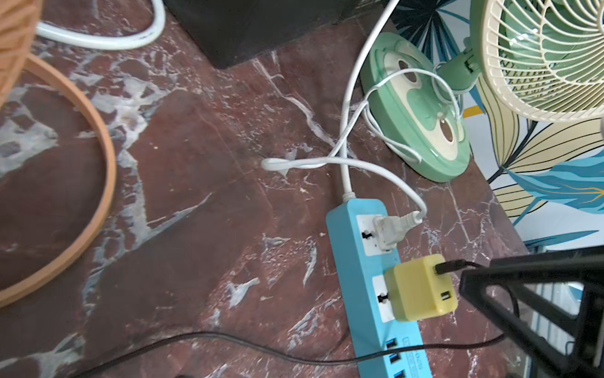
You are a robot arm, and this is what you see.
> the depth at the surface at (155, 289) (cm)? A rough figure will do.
It's 19 cm away.
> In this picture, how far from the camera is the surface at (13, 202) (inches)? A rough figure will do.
It's roughly 7 in from the lens.
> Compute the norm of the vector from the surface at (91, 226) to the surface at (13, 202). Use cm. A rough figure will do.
Approximately 4 cm.
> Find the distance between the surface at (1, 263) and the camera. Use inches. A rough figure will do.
Its depth is about 6 in.
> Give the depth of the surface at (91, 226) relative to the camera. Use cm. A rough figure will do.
The camera is 18 cm from the surface at (91, 226).
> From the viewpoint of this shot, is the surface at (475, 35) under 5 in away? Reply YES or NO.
NO
